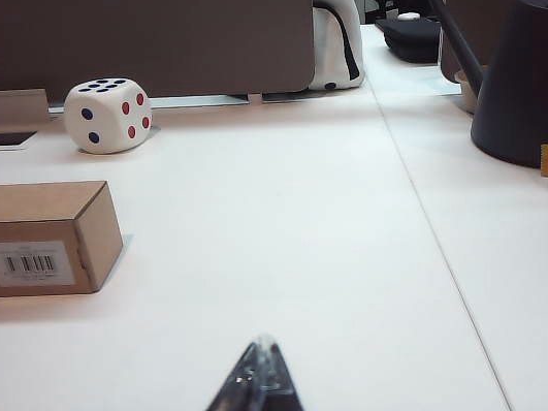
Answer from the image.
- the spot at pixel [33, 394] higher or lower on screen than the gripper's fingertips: lower
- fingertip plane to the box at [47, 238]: 20.2 cm
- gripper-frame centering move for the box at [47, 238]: left 18.7 cm; down 14.9 cm
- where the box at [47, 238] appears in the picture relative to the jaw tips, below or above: above
